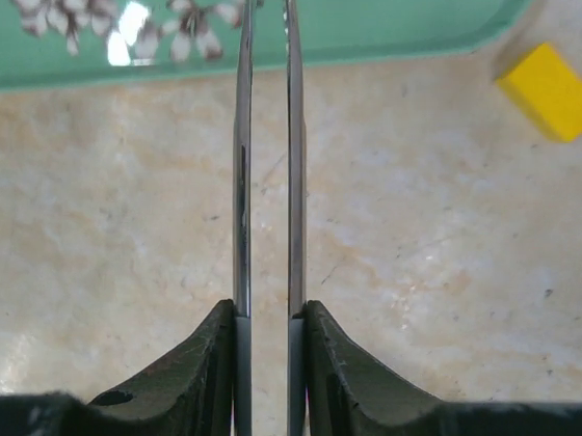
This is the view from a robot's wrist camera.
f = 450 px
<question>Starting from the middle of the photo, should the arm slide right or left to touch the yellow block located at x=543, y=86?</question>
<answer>right</answer>
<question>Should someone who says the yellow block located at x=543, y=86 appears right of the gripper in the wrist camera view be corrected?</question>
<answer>no</answer>
